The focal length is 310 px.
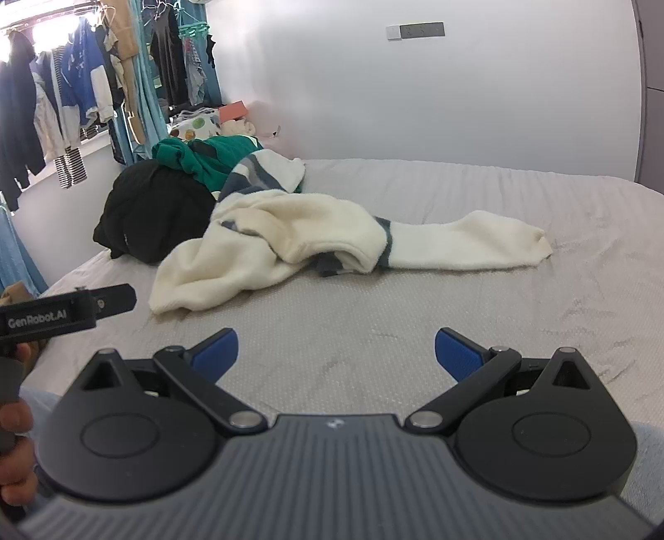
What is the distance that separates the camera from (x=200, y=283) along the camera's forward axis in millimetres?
468

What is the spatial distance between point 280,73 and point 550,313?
77.65 inches

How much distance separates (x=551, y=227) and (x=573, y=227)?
0.165 feet

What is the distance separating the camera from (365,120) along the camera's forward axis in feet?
5.43

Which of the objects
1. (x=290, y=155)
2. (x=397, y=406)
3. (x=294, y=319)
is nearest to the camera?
(x=397, y=406)

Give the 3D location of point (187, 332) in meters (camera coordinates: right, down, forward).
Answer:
(-0.235, 0.115, 0.425)

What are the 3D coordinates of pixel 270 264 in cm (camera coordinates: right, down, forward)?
(-11.1, 1.1, 48.2)

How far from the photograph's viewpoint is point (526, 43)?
3.439ft

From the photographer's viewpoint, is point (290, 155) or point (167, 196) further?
point (290, 155)

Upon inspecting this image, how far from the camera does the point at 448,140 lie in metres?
1.51

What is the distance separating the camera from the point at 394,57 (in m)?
1.40

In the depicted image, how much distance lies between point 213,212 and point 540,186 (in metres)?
0.75

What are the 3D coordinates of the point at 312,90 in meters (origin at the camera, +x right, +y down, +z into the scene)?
(-0.169, -1.017, 1.687)

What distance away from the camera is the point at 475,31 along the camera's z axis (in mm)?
1140

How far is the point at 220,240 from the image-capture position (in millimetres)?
481

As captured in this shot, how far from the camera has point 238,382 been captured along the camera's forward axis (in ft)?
1.11

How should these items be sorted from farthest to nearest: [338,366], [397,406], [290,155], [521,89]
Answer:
[290,155] > [521,89] > [338,366] > [397,406]

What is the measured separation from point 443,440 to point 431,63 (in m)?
1.72

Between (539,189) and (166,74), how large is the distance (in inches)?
74.40

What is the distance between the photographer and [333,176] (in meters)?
0.87

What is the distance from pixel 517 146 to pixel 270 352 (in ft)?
5.19

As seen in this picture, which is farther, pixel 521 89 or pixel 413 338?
pixel 521 89

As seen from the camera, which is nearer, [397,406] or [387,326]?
[397,406]
